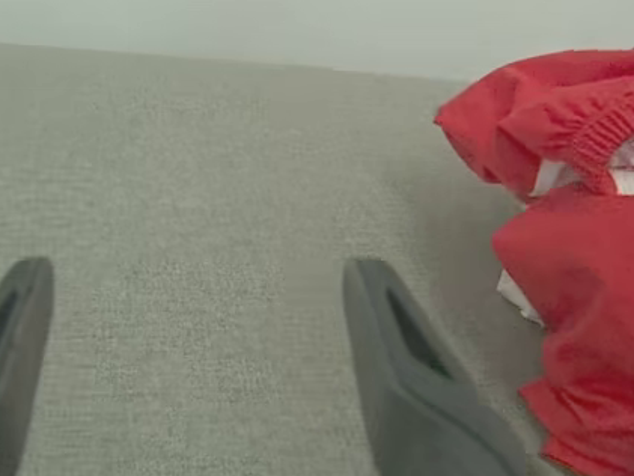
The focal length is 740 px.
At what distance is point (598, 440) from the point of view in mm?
287

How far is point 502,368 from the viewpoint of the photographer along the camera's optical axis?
0.315m

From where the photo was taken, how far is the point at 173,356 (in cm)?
27.4

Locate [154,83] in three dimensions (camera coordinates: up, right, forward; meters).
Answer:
(0.093, -0.096, 0.428)

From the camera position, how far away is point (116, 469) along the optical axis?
0.784 feet

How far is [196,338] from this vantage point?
0.283 m

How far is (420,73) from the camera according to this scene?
0.738 meters

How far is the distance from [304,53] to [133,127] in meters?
0.337

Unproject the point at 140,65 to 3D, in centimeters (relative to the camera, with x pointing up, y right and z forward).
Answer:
(10.8, -10.9, 44.4)

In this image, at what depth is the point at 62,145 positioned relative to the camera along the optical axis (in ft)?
1.171

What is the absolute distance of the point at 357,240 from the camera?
0.350m

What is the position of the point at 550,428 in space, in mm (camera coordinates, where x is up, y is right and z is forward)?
(-70, 84, 293)

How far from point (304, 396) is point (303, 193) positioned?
0.396 ft

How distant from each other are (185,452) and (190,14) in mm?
478

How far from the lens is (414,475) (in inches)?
3.40

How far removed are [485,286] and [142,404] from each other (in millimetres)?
167
